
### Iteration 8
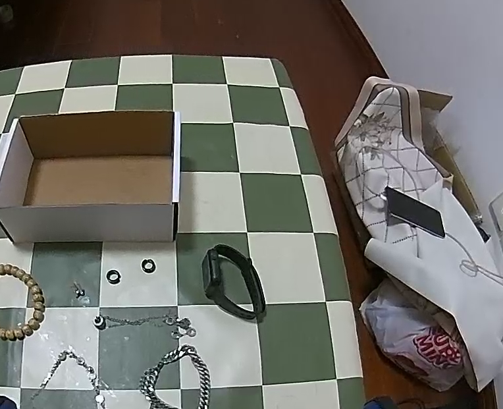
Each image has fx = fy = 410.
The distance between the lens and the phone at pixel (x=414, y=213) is 81.9 cm.

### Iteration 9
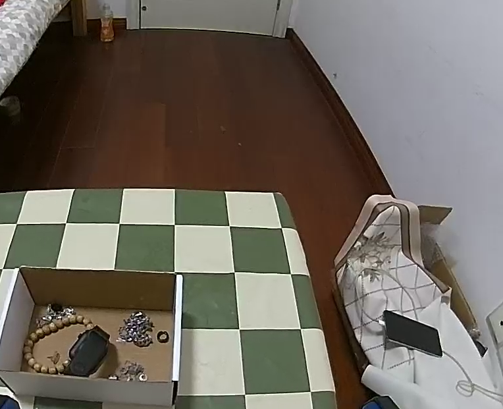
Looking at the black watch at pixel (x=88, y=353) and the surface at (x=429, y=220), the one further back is the surface at (x=429, y=220).
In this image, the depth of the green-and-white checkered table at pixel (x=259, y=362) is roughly 42.9 cm.
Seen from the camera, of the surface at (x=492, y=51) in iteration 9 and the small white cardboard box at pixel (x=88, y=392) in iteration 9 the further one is the surface at (x=492, y=51) in iteration 9.
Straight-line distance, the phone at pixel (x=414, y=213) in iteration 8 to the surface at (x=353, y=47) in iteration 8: 96.2 cm.
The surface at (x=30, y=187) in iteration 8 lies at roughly 41.7 cm from the camera.
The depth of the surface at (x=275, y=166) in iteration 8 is 49.4 cm.
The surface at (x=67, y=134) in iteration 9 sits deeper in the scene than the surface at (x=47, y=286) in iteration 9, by 97.8 cm.
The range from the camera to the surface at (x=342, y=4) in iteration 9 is 164.3 cm.
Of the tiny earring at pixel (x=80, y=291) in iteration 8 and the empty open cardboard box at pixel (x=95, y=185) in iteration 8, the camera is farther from the empty open cardboard box.
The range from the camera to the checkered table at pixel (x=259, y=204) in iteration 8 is 45.9 cm.
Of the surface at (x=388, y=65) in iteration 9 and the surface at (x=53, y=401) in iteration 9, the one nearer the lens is the surface at (x=53, y=401) in iteration 9.
